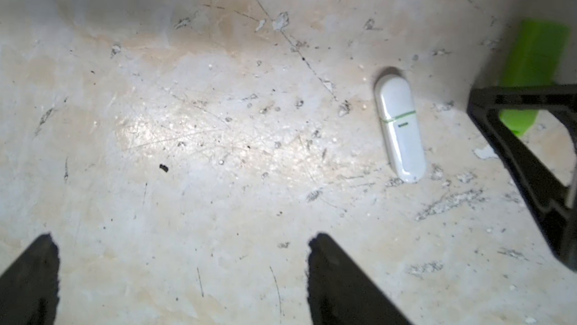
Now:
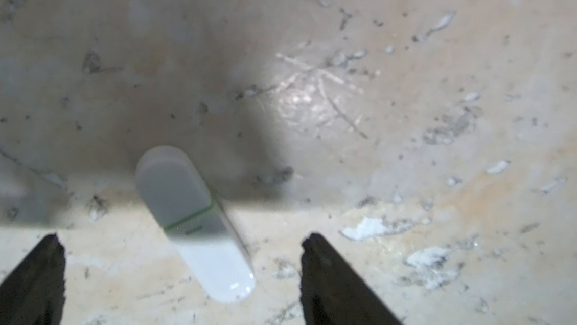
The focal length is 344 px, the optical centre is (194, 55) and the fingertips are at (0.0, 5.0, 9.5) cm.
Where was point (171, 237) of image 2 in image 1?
[385, 131]
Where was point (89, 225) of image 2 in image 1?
[336, 119]
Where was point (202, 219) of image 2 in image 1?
[409, 118]
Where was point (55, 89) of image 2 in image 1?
[347, 35]
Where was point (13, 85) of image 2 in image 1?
[329, 29]
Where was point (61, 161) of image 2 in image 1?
[336, 76]
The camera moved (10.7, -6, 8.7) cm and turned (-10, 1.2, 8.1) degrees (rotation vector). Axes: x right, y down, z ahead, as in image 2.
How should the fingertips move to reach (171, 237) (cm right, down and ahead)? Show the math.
Match in image 1: (385, 131)
Lens distortion: small
Without the rotation = (385, 131) rotated by (10, -1.2, -8.1) degrees = (377, 43)
Parallax in x = 377 - 171 = 206 px
Pixels from centre = 377 - 194 = 183 px
Depth = (focal length × move right - pixels from centre × move ahead) / parallax = (344 × 10.7 - 183 × 8.7) / 206 = (3680.8 - 1592.1) / 206 = 2088.7 / 206 = 10.1 cm
Right of the camera ≈ -0.7 cm
Down from the camera ≈ 5.0 cm
Offset = (right, down, depth) - fingertips = (-0.7, 5.0, 10.1) - (0.0, 5.0, 9.5) = (-0.7, 0.0, 0.6) cm
Would closing now pinch that exact spot? maybe
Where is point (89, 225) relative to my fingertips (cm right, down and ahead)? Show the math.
Match in image 1: (336, 119)
Lens distortion: small
Without the rotation = (336, 119) rotated by (10, -1.2, -8.1) degrees = (329, 39)
Parallax in x = 329 - 89 = 240 px
Pixels from centre = 329 - 194 = 135 px
Depth = (focal length × move right - pixels from centre × move ahead) / parallax = (344 × 10.7 - 135 × 8.7) / 240 = (3680.8 - 1174.5) / 240 = 2506.3 / 240 = 10.4 cm
Right of the camera ≈ -3.2 cm
Down from the camera ≈ 4.9 cm
Offset = (right, down, depth) - fingertips = (-3.2, 4.9, 10.4) - (0.0, 5.0, 9.5) = (-3.2, -0.1, 0.9) cm
Would closing now pinch that exact spot? maybe
